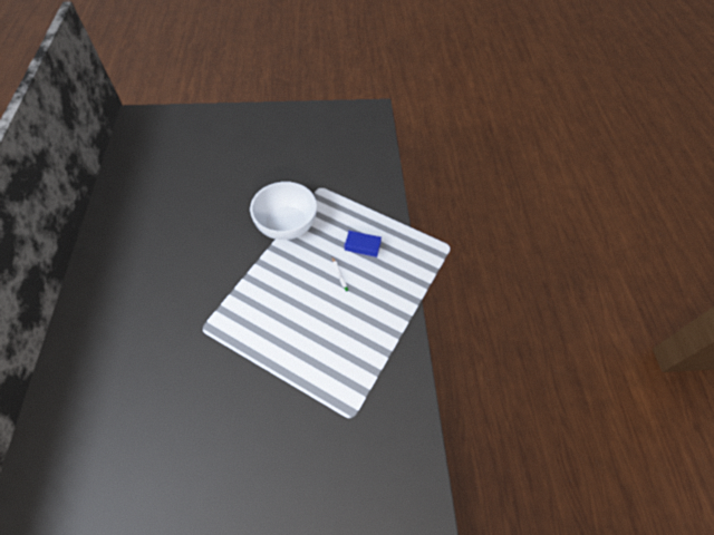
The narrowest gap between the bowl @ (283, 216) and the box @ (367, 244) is 3 inches.
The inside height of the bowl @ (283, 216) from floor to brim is 2 inches.
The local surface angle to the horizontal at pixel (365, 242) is 1°.
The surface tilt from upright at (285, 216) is 90°.
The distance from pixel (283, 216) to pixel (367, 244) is 9 inches.
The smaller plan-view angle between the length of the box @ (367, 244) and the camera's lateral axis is 13°.
